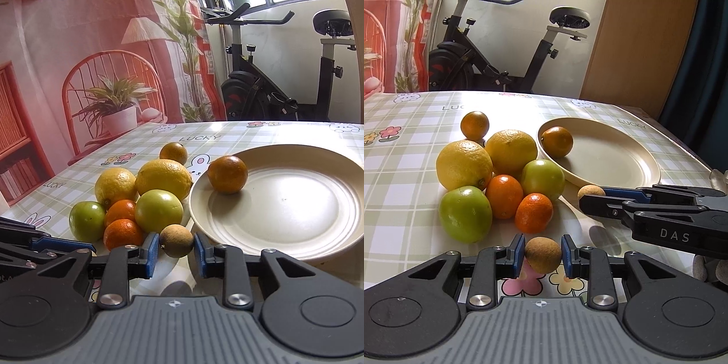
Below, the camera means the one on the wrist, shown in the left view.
What's the depth to the plate at <322, 242>?
Looks like 150 millimeters.

Of the surface at <235, 38> and the surface at <170, 40>, which sits deeper in the scene?
My answer is the surface at <235, 38>.

Give the 3D distance separating the surface at <93, 211> and the plate at <322, 242>.
roughly 225 millimeters

Which one is closer to the lens, the surface at <259, 161> or the surface at <311, 58>, in this image?
Pretty sure it's the surface at <259, 161>.

